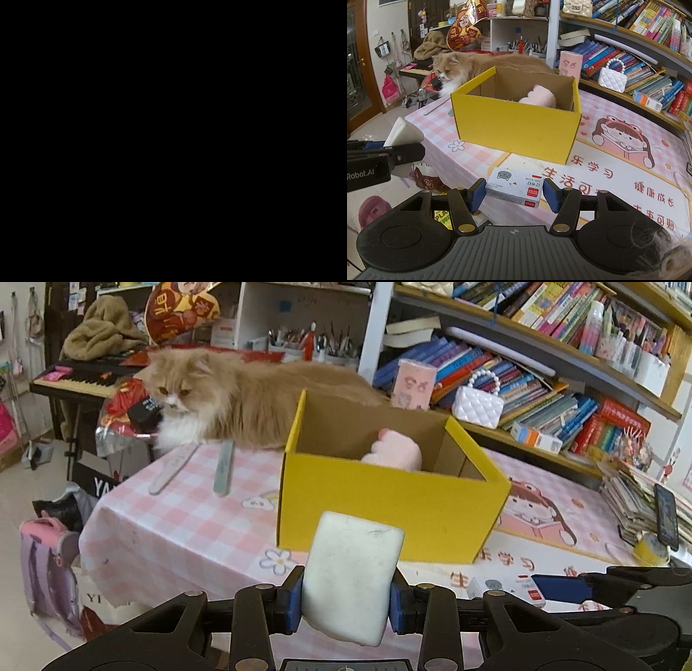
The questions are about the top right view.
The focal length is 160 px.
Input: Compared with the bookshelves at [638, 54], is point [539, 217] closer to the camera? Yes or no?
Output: Yes
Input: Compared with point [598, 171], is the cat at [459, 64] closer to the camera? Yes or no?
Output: No
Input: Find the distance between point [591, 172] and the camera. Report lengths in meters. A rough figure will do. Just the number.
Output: 0.30
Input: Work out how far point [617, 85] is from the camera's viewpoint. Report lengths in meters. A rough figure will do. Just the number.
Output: 0.55
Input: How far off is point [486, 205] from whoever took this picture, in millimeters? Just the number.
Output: 317
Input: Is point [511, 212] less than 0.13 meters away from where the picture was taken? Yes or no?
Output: No
